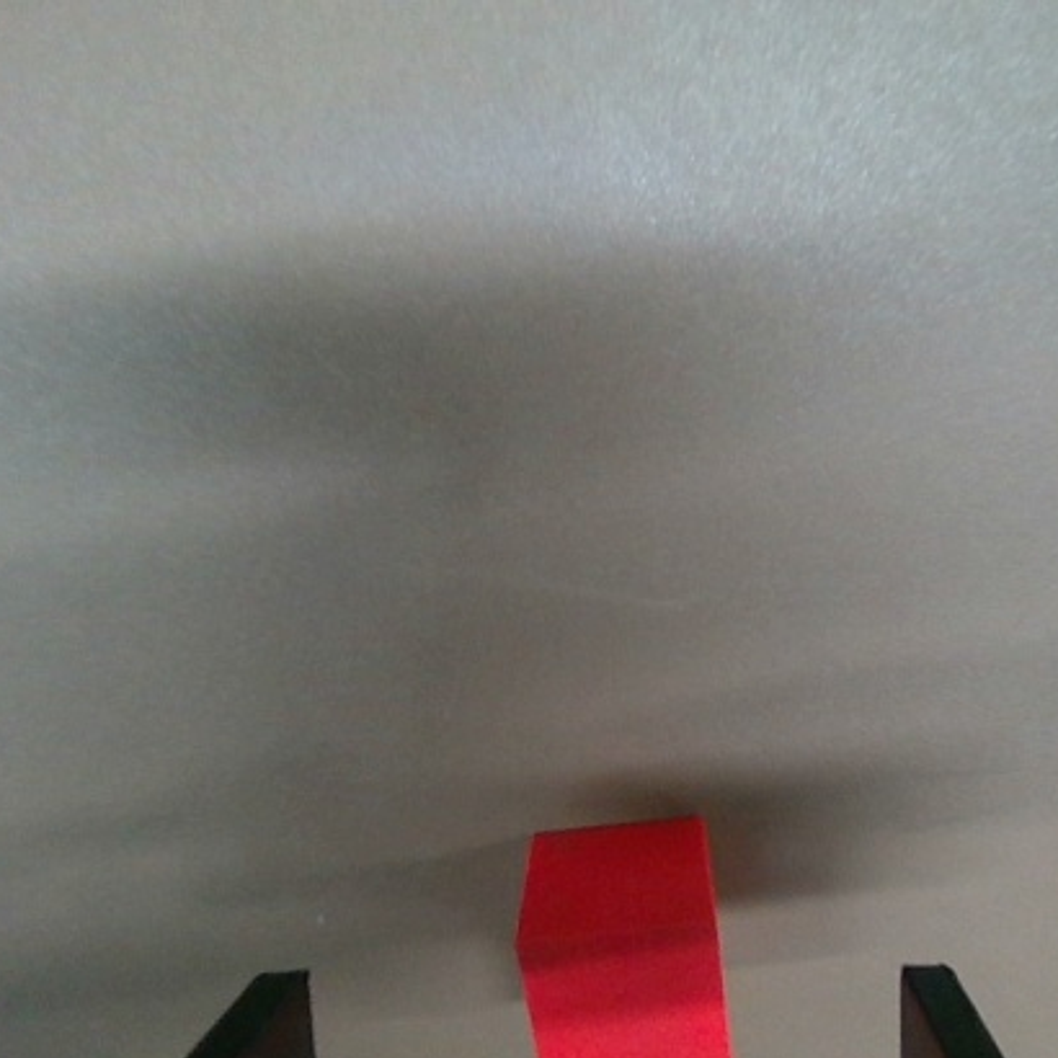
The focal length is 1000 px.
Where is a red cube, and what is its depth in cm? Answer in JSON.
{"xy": [623, 956], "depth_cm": 17.2}
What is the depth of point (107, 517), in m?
0.176
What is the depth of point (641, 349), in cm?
16.9
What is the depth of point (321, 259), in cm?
16.2
